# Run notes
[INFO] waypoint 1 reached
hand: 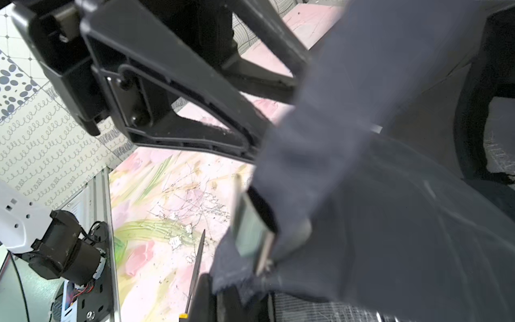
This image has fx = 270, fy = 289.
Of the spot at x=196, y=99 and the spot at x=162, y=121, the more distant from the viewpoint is the spot at x=162, y=121.
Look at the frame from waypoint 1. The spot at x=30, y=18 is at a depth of 7.9 centimetres.
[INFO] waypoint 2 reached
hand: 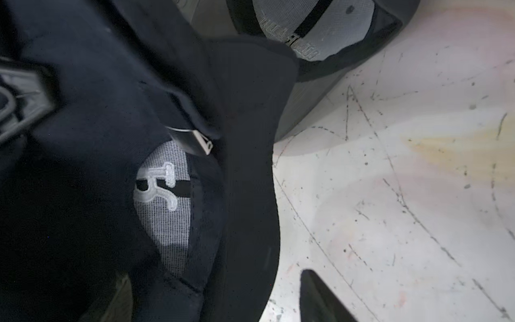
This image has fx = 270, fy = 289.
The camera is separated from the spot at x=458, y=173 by 21.2 centimetres.
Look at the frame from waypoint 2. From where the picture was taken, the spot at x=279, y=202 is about 27.6 centimetres away.
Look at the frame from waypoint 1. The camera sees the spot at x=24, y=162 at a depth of 60.9 centimetres.
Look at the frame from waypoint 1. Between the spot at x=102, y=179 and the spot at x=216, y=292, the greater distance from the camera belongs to the spot at x=102, y=179.
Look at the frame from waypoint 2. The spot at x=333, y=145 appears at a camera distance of 26.2 centimetres.
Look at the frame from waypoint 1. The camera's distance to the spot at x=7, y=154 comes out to 57.8 centimetres.
